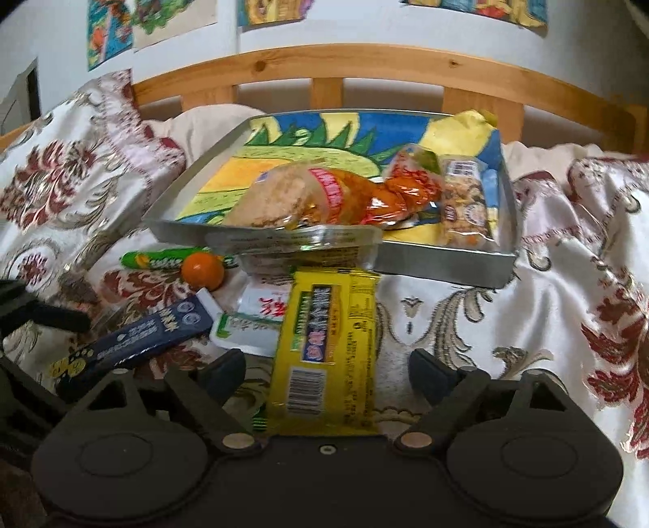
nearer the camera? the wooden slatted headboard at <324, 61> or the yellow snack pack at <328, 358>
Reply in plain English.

Of the yellow snack pack at <328, 358> and the wooden slatted headboard at <324, 61>, the one nearer the lens is the yellow snack pack.

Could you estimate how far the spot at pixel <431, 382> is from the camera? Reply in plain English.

The spot at pixel <431, 382> lies at roughly 11.3 cm from the camera.

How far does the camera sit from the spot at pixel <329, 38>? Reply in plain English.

From the lens, the spot at pixel <329, 38> is about 37.7 cm away.

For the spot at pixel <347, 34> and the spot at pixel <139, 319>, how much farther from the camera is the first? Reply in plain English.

Seen from the camera, the spot at pixel <347, 34> lies further off than the spot at pixel <139, 319> by about 17.8 cm.

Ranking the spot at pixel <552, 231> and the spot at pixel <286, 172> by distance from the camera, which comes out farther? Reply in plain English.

Between the spot at pixel <286, 172> and the spot at pixel <552, 231>, the one that lies farther from the camera is the spot at pixel <286, 172>.

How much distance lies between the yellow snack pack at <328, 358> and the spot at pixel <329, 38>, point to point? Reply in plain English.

Straight-line distance, the yellow snack pack at <328, 358> to the spot at pixel <329, 38>: 48.8 cm.

